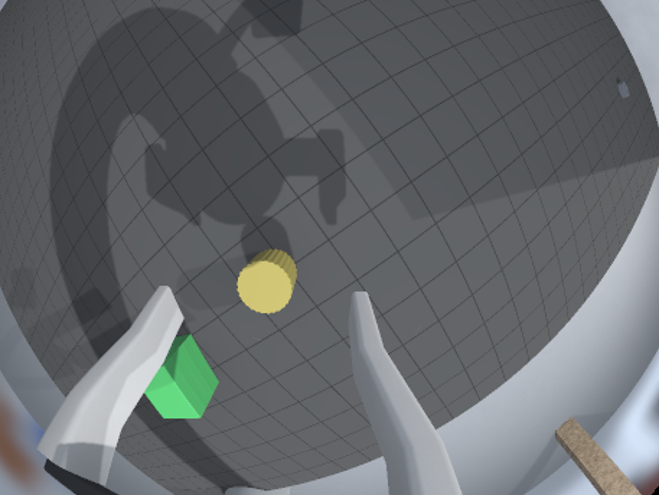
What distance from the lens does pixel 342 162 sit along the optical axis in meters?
0.153

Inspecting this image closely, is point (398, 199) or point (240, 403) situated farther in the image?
point (240, 403)

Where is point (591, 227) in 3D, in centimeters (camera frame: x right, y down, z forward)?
(27.0, -1.9, 16.9)

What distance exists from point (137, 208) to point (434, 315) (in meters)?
0.231

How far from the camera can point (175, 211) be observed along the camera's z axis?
15.4 cm

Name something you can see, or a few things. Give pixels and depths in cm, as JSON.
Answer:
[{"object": "cap", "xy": [267, 282], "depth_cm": 13.4}, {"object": "block", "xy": [182, 381], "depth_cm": 13.9}]

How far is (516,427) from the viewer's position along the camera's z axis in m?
1.154

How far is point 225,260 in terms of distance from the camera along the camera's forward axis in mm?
162

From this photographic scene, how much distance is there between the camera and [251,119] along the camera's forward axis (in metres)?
0.145

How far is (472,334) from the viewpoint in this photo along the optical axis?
0.595 ft

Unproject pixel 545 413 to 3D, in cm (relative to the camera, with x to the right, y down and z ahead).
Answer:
(160.3, 121.9, 116.2)

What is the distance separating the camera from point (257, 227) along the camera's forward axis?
0.159 m

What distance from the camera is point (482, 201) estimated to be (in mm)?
161

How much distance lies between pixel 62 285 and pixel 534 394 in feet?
6.626

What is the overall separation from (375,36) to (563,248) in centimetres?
23.6

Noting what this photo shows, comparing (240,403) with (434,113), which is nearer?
(434,113)

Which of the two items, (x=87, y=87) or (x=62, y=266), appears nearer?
(x=87, y=87)

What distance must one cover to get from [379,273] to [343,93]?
4.67 inches
